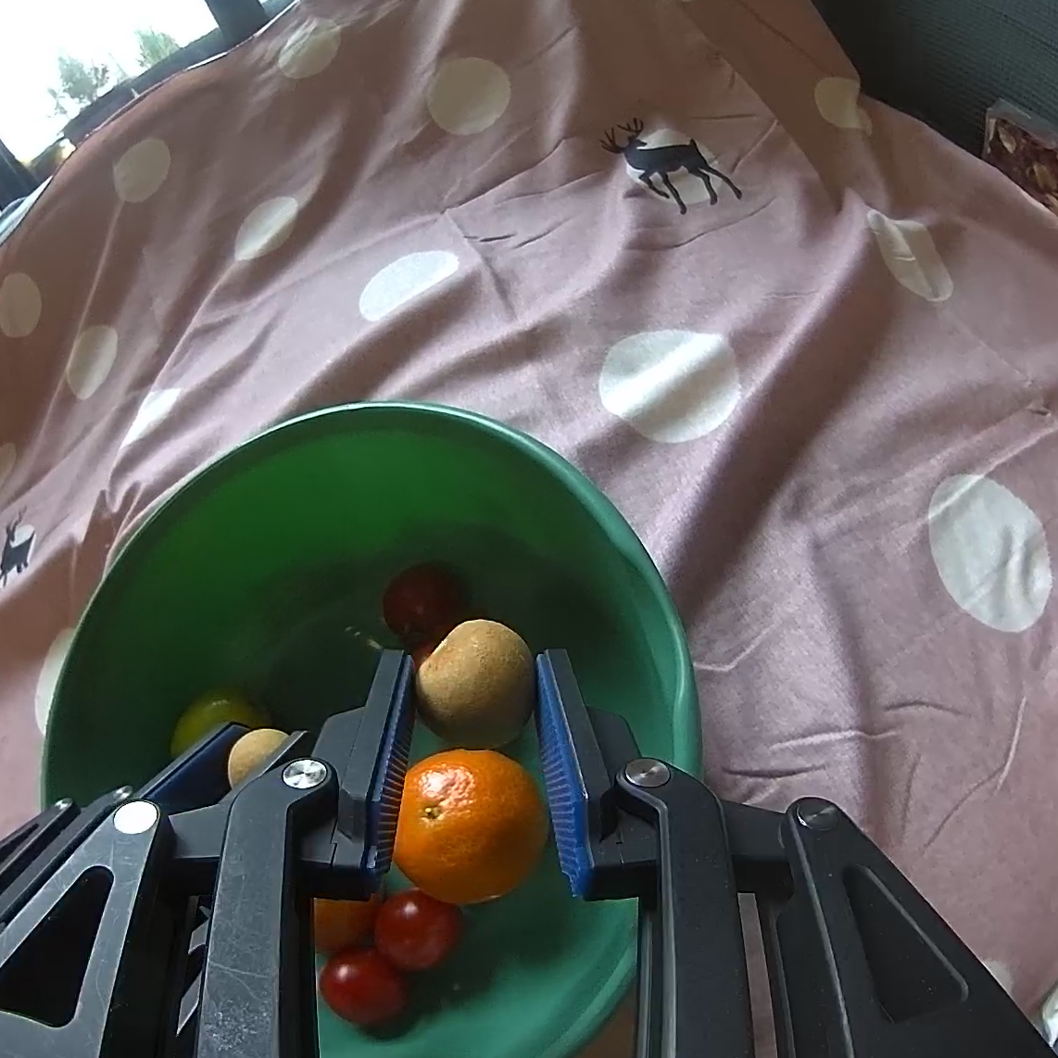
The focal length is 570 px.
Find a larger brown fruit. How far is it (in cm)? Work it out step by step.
Position in the image: (469, 690)
Endpoints: (475, 619), (475, 748)
Size in the image = 748 − 619 = 129 px
Physical size ≈ 2.7 cm
Distance = focal length × physical size ÷ size in the image = 570 × 2.7 ÷ 129 = 11.9 cm
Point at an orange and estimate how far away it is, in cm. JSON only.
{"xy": [469, 824], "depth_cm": 12.9}
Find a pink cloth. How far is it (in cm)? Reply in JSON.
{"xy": [757, 348], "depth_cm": 23.0}
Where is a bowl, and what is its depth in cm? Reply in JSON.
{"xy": [330, 478], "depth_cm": 18.9}
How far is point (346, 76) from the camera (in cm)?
37.4
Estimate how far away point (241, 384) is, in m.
0.34
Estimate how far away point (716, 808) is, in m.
0.07
